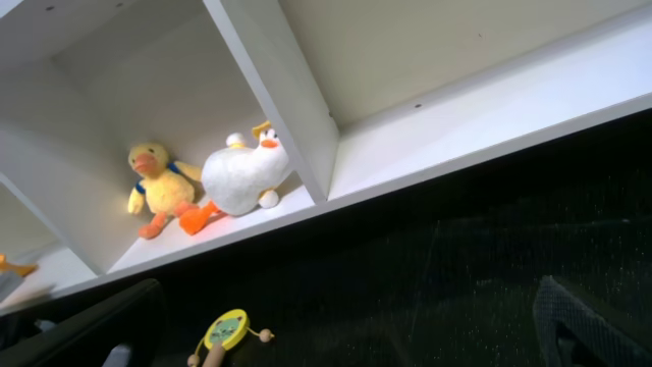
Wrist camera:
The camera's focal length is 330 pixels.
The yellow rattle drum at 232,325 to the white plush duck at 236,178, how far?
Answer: Approximately 0.155 metres
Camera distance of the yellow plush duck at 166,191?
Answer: Approximately 0.463 metres
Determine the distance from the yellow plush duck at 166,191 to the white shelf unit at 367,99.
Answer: Approximately 0.308 metres
